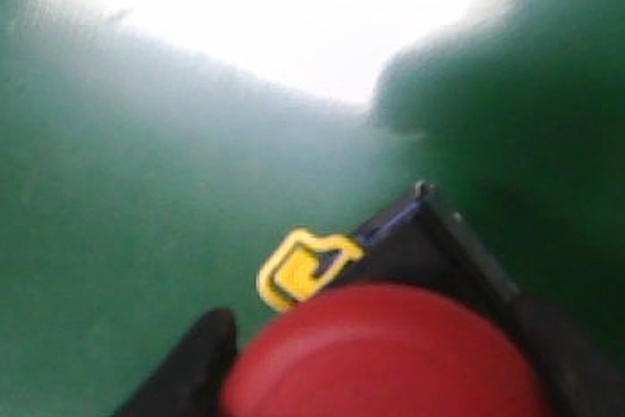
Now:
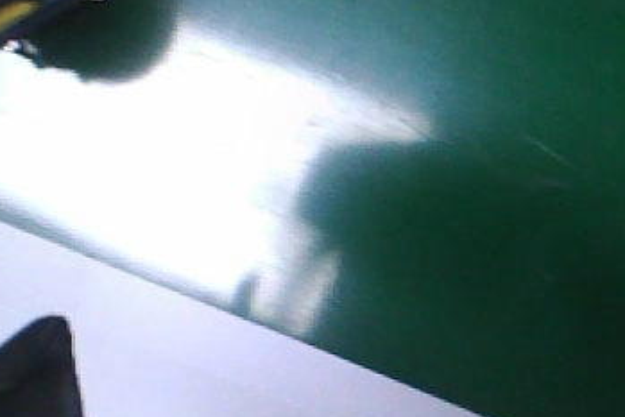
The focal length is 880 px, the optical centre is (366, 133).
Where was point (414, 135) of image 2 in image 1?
hidden
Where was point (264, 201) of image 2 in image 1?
hidden
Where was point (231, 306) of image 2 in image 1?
out of view
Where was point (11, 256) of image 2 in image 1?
out of view
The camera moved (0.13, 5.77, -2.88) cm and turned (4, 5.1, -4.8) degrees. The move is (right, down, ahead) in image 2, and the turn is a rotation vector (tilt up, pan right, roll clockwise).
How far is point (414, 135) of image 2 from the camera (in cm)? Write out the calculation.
Same point in image 1: hidden, so can't triangulate
Estimated depth ≈ 22.3 cm
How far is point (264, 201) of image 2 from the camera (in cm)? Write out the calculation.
Same point in image 1: hidden, so can't triangulate
Estimated depth ≈ 22.3 cm
